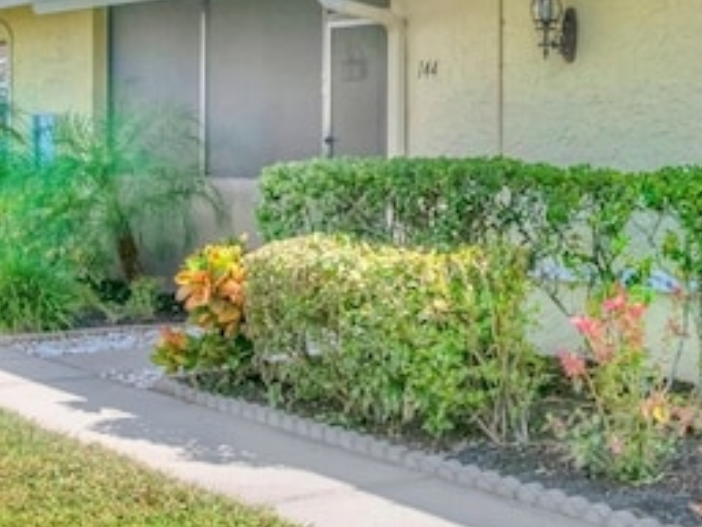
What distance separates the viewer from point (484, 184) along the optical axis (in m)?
7.18

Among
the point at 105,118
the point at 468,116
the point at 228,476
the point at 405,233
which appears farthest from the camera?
the point at 105,118

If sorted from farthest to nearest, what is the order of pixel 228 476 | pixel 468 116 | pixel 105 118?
pixel 105 118 → pixel 468 116 → pixel 228 476

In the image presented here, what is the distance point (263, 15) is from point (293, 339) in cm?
557

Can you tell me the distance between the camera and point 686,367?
312 inches

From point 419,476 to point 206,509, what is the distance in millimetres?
1197

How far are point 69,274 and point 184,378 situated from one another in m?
3.07

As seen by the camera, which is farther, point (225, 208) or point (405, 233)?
point (225, 208)

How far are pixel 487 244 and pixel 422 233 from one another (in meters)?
0.77

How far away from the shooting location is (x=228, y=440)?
7.17 meters

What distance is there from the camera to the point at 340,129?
37.1 ft

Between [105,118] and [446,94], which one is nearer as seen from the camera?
[446,94]

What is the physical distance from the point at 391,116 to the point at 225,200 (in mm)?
2807

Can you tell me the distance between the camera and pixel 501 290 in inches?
262

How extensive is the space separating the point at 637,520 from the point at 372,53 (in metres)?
6.41

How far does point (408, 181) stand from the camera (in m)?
7.62

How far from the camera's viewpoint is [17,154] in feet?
41.7

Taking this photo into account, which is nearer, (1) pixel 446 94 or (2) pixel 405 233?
(2) pixel 405 233

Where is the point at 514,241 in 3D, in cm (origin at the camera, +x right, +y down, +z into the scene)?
(100, -13, 724)

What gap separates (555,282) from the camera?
25.0 ft

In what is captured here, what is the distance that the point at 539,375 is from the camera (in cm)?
676

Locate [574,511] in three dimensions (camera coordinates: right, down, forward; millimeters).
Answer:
(1037, 1141, 5558)

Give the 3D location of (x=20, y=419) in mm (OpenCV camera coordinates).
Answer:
(-1973, 923, 7611)
